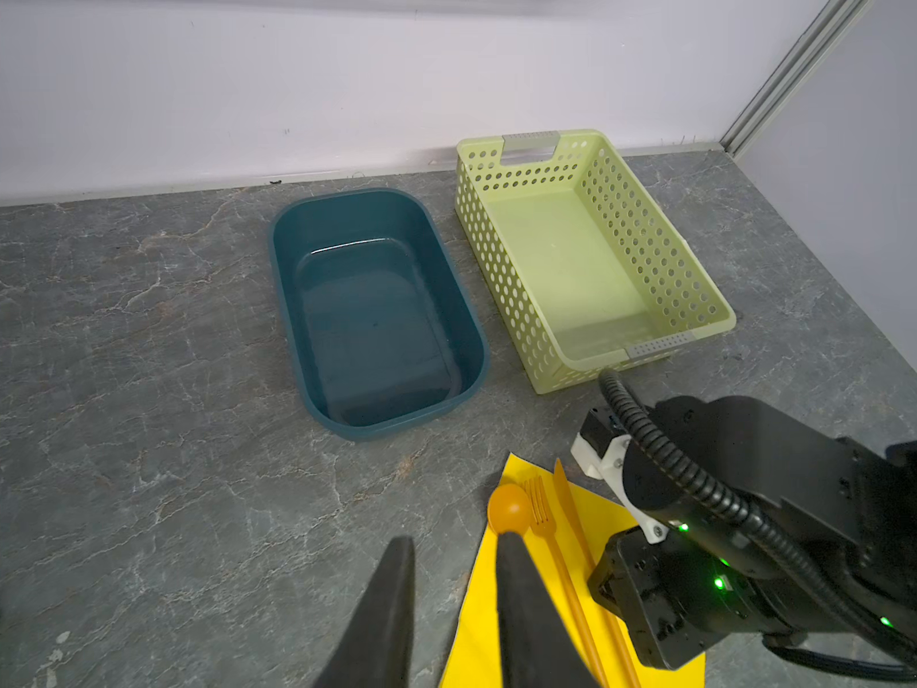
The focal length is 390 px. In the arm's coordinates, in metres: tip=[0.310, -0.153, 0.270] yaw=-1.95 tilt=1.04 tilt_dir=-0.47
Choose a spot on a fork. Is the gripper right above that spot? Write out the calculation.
Fork: at (535, 485)
Where the gripper would land: (393, 592)
Gap right in the image ≈ 0.122 m
Gap up in the image ≈ 0.077 m
Image right, in the arm's axes = (cos(yaw), sin(yaw)) = (cos(-1.95), sin(-1.95)) = (-0.370, -0.929)
Image up, in the arm's axes = (-sin(yaw), cos(yaw)) = (0.929, -0.370)
Move = gap right · image right + gap up · image up = 0.122 · (-0.370, -0.929) + 0.077 · (0.929, -0.370) = (0.026, -0.142) m
New position = tip + move = (0.310, -0.153) + (0.026, -0.142) = (0.336, -0.295) m
Length of the move = √(0.026² + (-0.142)²) = 0.144 m
Lined up (within 0.02 m)? 0.144 ≥ 0.02, so no
